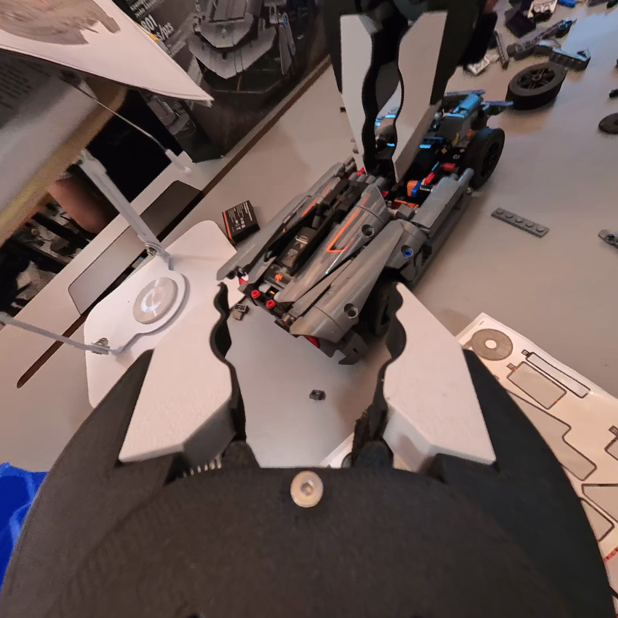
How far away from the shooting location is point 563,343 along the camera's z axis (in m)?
0.164

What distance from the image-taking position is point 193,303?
29.6 cm

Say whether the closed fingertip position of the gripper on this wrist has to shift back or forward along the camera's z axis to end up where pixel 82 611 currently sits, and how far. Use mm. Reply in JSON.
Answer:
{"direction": "back", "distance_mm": 115}

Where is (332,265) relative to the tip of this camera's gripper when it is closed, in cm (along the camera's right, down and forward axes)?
(1.4, -1.2, 1.2)

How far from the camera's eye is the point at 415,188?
20.6 cm

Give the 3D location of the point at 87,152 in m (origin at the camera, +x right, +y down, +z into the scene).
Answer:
(-0.187, -0.133, 0.219)

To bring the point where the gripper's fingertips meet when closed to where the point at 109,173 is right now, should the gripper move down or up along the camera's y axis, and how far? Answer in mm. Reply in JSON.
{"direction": "up", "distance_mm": 364}

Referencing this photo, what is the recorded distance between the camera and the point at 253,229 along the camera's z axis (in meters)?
0.315

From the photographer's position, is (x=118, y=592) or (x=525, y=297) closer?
(x=118, y=592)

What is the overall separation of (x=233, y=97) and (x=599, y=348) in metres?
0.517

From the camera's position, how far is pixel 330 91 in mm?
405

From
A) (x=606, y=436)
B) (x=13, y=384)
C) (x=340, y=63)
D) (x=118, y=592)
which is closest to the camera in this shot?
(x=118, y=592)

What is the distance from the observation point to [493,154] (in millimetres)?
218

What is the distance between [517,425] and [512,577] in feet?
0.113

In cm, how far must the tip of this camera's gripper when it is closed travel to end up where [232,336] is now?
13.9

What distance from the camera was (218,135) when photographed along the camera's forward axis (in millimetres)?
414

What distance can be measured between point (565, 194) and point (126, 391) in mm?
308

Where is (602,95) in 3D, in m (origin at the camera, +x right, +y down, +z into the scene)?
(0.263, -0.192, 0.232)

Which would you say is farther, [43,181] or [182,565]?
[43,181]

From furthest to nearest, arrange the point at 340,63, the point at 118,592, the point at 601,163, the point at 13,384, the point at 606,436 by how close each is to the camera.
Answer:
the point at 13,384 > the point at 601,163 > the point at 340,63 > the point at 606,436 > the point at 118,592

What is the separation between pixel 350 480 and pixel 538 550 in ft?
0.109

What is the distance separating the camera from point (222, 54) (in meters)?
0.364

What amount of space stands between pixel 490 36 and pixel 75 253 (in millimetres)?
2519

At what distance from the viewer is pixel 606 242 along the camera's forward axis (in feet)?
0.590

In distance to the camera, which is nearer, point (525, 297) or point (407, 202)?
point (525, 297)

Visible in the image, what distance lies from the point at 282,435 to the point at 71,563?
167 millimetres

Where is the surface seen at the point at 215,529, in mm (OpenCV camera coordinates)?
(-16, 37, 44)
